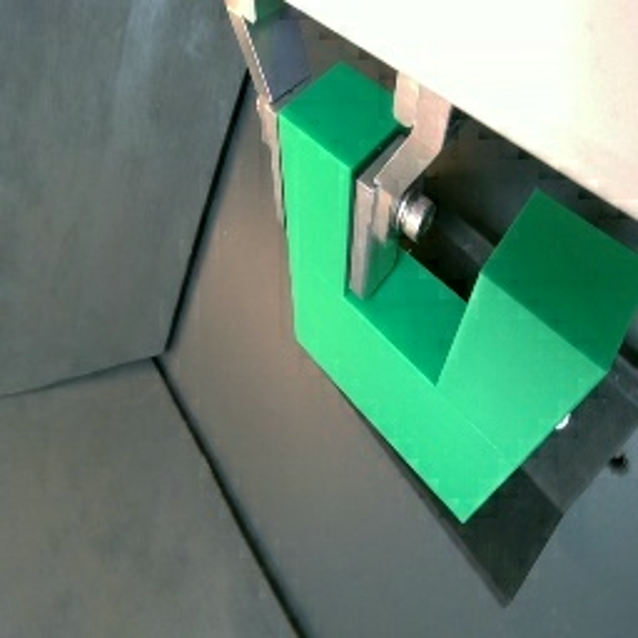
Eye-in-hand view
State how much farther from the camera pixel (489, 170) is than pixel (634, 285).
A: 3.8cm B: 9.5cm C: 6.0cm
B

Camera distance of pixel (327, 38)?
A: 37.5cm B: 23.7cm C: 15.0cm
B

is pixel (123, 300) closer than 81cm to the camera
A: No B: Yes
B

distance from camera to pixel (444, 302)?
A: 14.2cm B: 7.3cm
A

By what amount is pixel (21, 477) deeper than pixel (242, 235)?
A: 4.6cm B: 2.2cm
A

